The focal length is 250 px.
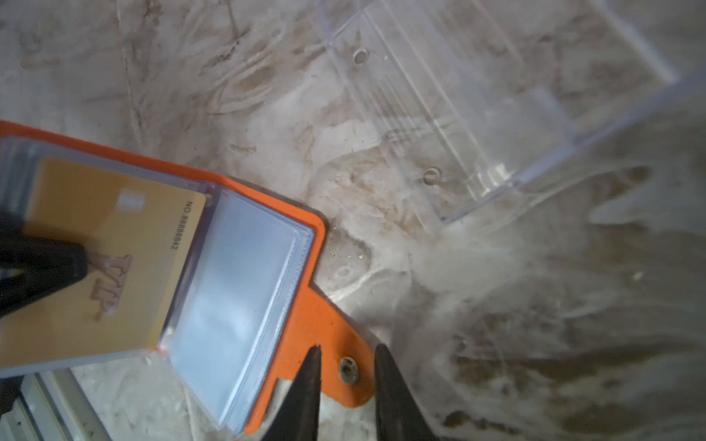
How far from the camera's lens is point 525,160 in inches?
3.51

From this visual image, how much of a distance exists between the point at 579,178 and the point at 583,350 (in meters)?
0.053

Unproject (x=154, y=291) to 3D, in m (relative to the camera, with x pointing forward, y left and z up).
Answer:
(0.128, 0.101, -0.036)

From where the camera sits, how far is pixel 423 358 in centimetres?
9.8

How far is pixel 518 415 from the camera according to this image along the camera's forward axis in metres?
0.086

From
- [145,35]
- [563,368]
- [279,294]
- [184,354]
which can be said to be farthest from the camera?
[145,35]

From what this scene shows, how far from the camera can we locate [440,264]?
9.7cm

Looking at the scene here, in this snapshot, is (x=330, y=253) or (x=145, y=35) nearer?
(x=330, y=253)

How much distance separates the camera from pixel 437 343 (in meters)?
0.096

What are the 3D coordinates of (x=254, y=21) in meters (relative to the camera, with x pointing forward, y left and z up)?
(0.139, 0.053, 0.104)

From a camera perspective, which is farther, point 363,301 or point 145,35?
point 145,35

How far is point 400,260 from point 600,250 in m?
0.065

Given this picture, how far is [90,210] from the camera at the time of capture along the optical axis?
10.0cm

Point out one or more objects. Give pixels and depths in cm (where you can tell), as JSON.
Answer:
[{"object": "card holder", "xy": [305, 317], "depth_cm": 11.3}, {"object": "gold-tan credit card", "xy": [114, 248], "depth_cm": 11.0}, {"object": "clear acrylic tiered stand", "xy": [496, 114]}]

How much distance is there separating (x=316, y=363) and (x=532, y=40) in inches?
5.23

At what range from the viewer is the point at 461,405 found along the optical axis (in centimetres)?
9.2

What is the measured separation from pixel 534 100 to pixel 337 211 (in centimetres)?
8.5

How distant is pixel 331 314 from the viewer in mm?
110
